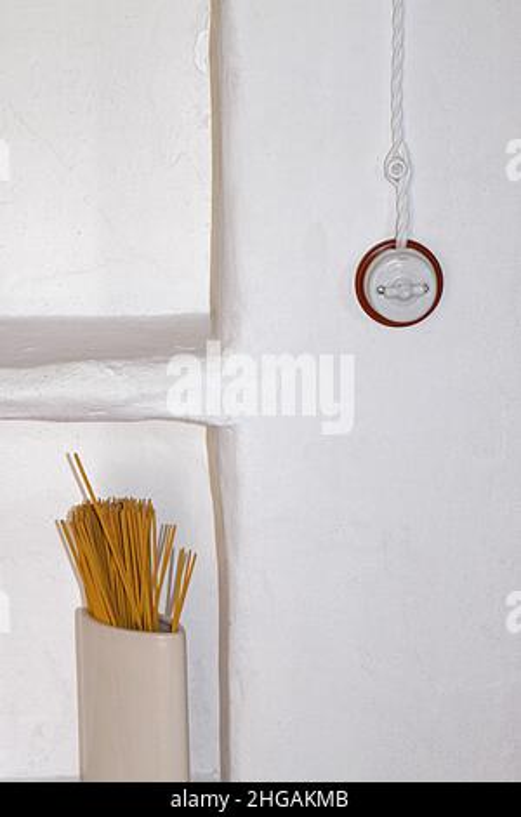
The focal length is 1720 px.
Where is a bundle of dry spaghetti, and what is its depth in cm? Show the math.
Pixel: (125, 560)
Edge pixels: (70, 458), (174, 631)
Apparent size = sqrt((174 - 70)^2 + (631 - 458)^2) = 202 px
True size: about 19.6 cm
Depth = focal length * true size / apparent size = 1720 * 19.6 / 202 = 166.9 cm
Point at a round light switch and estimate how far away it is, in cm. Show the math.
Pixel: (398, 284)
Edge pixels: (356, 289), (441, 278)
Apparent size = sqrt((441 - 356)^2 + (289 - 278)^2) = 86 px
True size: about 7.7 cm
Depth = focal length * true size / apparent size = 1720 * 7.7 / 86 = 154.0 cm
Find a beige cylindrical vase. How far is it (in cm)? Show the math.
Pixel: (131, 704)
Edge pixels: (118, 628), (145, 781)
Apparent size = sqrt((145 - 118)^2 + (781 - 628)^2) = 155 px
True size: about 14.9 cm
Depth = focal length * true size / apparent size = 1720 * 14.9 / 155 = 165.3 cm
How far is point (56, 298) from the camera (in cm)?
178.5
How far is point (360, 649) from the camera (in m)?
1.625
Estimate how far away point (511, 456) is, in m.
1.604
